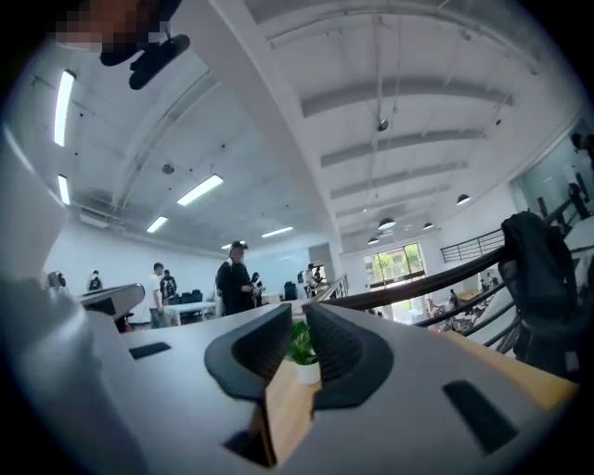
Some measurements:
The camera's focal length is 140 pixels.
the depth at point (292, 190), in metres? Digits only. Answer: 4.137
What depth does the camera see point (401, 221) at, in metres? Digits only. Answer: 6.158
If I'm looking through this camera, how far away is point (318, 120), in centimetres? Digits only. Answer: 212.8
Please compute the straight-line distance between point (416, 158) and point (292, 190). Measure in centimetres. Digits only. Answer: 385.5
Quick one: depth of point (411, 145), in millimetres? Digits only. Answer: 2510
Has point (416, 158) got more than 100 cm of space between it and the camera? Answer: Yes.
